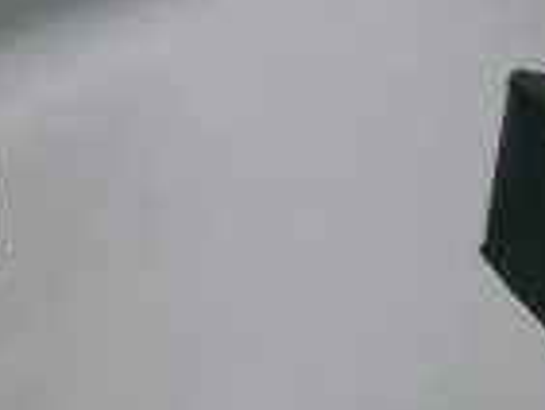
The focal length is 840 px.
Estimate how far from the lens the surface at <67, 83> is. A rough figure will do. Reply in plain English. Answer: It's about 22 cm away.
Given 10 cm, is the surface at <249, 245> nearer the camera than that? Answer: No
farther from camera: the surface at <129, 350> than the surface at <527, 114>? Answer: Yes
